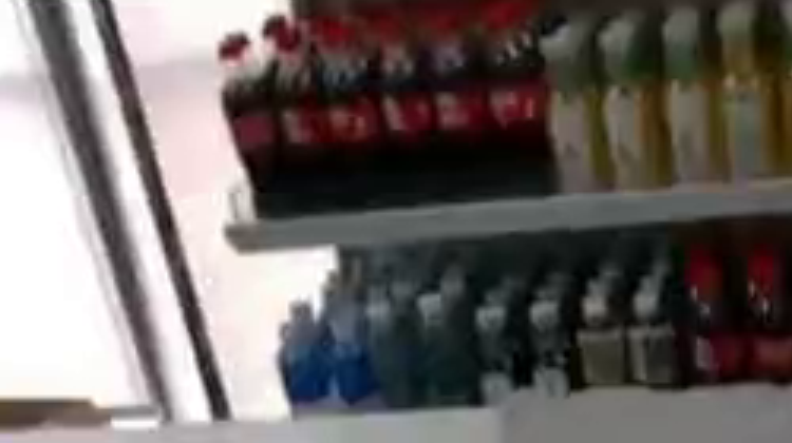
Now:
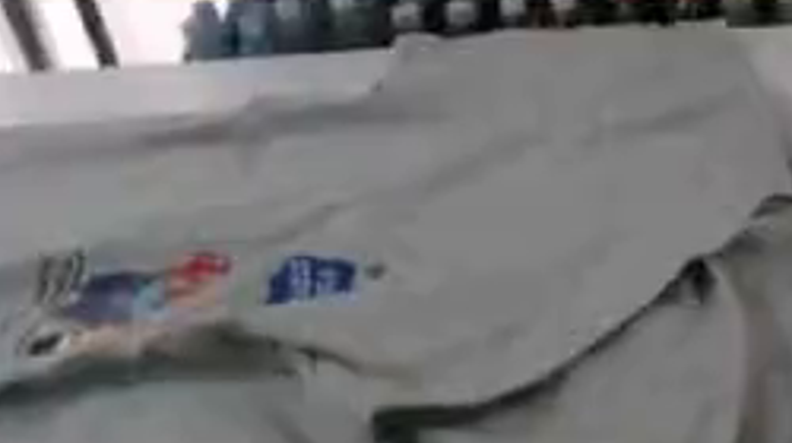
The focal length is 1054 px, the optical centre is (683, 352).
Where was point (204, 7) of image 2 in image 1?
[300, 309]
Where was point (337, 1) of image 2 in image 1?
[425, 302]
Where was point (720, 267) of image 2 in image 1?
out of view
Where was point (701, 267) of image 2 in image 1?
out of view
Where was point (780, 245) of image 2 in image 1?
out of view
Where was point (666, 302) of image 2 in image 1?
out of view
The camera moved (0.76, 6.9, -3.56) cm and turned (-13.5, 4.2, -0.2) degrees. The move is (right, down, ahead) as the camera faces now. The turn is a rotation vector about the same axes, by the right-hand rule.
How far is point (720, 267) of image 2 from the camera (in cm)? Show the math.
In image 1: out of view, so can't triangulate
Depth by eye ≈ 37.7 cm
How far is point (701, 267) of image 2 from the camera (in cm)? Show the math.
In image 1: out of view, so can't triangulate
Depth by eye ≈ 37.8 cm
